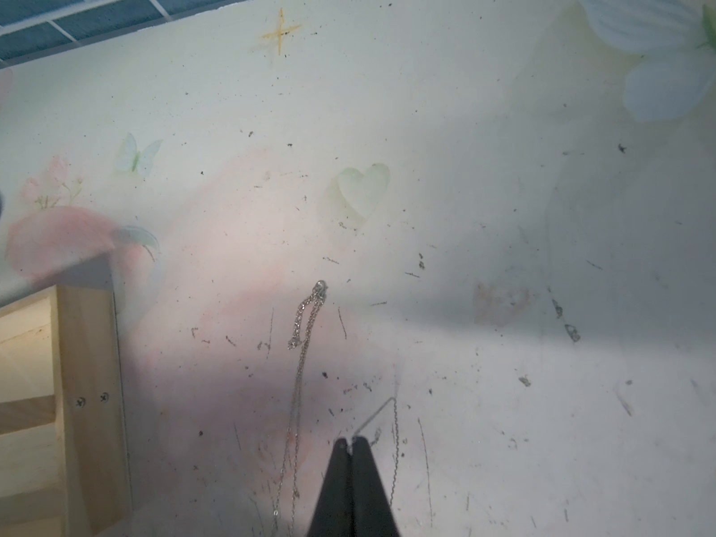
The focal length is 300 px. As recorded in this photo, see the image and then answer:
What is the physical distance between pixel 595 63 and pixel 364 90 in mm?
132

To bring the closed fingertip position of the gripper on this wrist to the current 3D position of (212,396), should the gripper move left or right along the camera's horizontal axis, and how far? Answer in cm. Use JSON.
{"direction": "left", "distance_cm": 9.5}

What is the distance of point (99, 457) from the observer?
19.0 centimetres

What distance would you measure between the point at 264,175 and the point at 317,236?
0.061m

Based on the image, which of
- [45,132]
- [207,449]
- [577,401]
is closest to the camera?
[577,401]

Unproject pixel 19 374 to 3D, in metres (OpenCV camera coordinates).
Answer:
(-0.287, 0.083, 0.238)

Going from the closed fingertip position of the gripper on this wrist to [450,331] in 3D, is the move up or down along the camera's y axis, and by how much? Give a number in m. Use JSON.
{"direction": "up", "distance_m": 0.020}

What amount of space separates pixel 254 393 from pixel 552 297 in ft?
0.598

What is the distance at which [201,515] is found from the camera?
0.611ft

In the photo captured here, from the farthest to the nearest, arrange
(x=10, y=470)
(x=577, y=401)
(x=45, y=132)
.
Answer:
(x=45, y=132) > (x=10, y=470) > (x=577, y=401)

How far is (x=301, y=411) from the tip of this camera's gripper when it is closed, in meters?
0.099

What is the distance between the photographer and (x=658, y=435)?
0.473 feet

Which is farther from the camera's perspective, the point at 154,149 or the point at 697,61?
the point at 154,149

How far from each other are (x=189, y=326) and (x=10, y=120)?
11.92 inches

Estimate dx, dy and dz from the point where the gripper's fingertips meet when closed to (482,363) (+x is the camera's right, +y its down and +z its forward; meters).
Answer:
(0.071, -0.006, 0.072)

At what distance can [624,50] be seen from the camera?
0.576 ft

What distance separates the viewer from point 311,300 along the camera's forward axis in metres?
0.192

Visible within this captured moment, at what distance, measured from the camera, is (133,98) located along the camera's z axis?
0.844 ft

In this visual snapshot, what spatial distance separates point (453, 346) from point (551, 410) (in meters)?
0.054

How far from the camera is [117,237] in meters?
0.237

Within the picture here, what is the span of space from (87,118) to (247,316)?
24.3cm

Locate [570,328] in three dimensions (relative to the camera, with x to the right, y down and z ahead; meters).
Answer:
(0.108, 0.029, 0.159)

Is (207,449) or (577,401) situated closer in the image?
(577,401)

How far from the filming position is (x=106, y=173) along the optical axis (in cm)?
25.1

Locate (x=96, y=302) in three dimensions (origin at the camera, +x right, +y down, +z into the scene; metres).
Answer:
(-0.195, 0.024, 0.214)

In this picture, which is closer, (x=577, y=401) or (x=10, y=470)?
(x=577, y=401)

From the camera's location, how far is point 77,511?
0.171m
